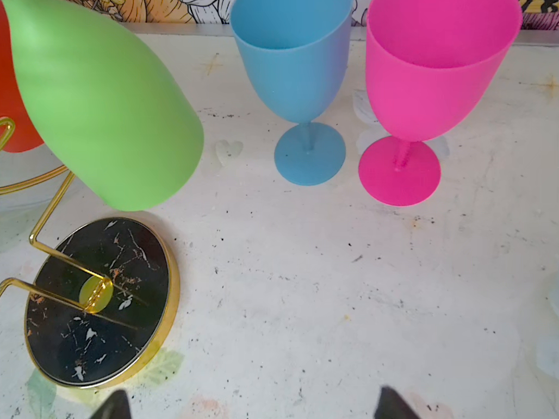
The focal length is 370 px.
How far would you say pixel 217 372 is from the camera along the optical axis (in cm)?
31.6

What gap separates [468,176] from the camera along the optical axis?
35.6 cm

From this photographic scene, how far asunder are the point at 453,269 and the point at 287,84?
0.20 metres

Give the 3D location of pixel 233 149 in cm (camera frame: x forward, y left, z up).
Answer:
(41.2, 5.5, 6.4)

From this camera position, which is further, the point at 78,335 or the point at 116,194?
the point at 78,335

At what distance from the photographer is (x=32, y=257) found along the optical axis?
0.40m

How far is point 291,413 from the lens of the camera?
29.6 cm

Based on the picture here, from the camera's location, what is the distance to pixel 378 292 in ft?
1.06

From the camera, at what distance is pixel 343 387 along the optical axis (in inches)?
11.74

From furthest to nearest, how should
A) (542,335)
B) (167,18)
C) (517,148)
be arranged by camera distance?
1. (167,18)
2. (517,148)
3. (542,335)

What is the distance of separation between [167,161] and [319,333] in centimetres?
19.3

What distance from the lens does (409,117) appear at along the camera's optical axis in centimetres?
24.7

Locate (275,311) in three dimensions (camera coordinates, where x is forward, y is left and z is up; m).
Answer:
(0.330, 0.005, -0.085)

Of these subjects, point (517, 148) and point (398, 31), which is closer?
point (398, 31)

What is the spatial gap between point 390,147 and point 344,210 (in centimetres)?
7.9

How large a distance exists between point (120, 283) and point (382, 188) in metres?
0.27

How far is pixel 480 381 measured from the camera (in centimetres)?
28.8

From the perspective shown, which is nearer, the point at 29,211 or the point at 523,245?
the point at 523,245

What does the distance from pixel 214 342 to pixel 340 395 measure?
0.373 feet

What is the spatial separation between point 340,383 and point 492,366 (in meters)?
0.11

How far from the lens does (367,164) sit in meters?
0.38

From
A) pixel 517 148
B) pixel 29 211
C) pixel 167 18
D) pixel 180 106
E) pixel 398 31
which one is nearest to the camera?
pixel 180 106

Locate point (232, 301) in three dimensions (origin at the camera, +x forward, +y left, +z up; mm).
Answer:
(340, 46, -80)
